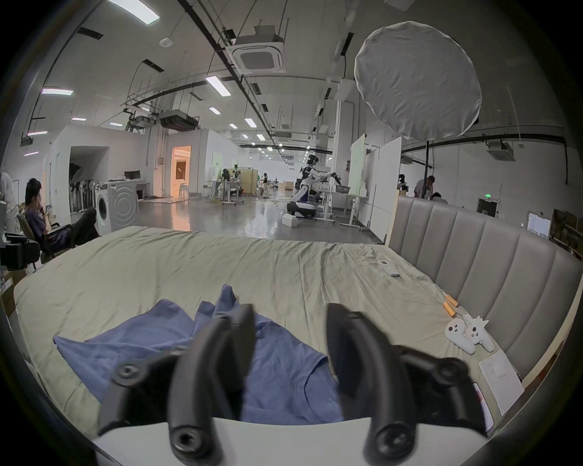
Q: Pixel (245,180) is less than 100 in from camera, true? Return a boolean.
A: False
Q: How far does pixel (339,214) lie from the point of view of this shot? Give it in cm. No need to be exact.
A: 500 cm.
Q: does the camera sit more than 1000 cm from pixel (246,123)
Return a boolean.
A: False
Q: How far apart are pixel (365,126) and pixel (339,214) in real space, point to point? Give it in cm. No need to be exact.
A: 353 cm.
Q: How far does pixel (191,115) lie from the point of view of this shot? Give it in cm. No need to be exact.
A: 525 cm.
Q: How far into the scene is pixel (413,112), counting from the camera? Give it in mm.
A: 737 mm.
